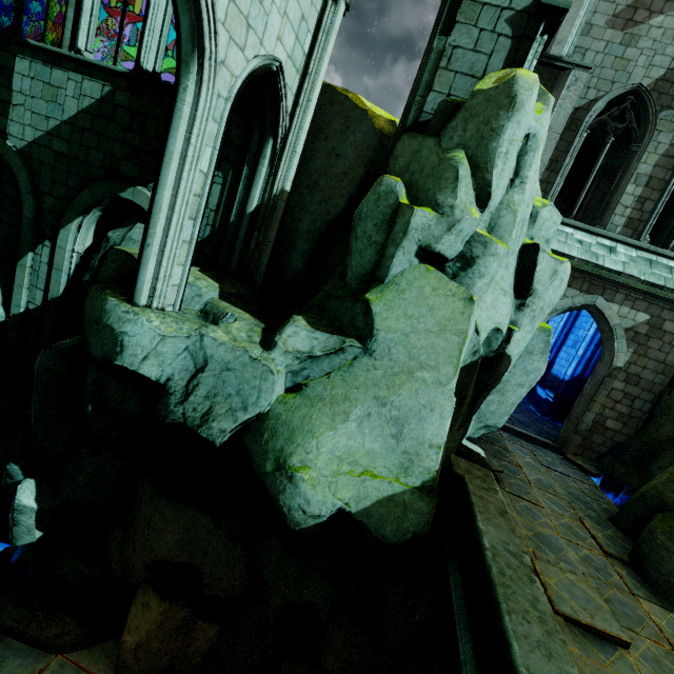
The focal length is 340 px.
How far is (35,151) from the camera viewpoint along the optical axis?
9516 millimetres

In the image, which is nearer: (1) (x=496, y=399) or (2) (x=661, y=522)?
(2) (x=661, y=522)

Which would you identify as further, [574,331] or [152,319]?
[574,331]

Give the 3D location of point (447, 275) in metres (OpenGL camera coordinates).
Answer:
(1.97, 1.10, -6.04)

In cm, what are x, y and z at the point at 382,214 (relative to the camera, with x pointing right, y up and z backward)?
(83, 223, -612)

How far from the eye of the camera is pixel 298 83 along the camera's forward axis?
25.2 ft

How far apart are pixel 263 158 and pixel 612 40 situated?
39.1ft

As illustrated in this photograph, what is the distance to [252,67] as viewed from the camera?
5.93 meters

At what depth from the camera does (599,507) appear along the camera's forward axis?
9.12 m

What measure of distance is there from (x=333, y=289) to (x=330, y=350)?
1583 mm

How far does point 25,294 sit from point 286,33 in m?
10.4

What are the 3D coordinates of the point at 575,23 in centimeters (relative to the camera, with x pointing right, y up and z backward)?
(739, 970, -1044)

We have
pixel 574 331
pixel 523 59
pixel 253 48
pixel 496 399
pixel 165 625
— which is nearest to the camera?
pixel 253 48

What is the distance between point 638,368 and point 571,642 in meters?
9.99

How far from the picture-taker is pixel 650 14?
33.9 feet

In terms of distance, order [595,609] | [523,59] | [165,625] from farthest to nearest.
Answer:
1. [165,625]
2. [523,59]
3. [595,609]

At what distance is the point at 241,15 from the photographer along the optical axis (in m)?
5.36

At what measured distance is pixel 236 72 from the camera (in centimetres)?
571

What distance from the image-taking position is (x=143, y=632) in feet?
23.4

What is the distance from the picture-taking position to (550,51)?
1067 cm

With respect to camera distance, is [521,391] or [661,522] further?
[521,391]

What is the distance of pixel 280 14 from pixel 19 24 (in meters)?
8.84

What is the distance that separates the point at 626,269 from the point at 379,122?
9.04 meters
